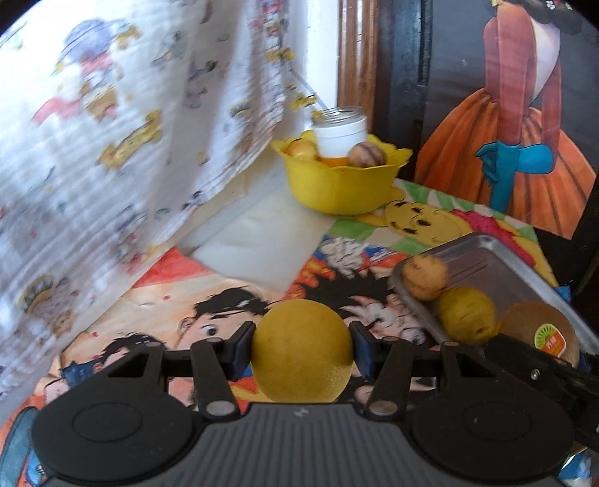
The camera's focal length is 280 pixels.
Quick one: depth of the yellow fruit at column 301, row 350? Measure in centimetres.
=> 11.4
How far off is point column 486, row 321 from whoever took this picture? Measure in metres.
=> 0.208
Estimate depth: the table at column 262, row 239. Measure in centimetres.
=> 38.0
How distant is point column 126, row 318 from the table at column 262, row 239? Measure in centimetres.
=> 20.7
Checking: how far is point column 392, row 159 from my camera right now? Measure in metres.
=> 0.432
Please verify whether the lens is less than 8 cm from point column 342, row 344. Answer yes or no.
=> No.
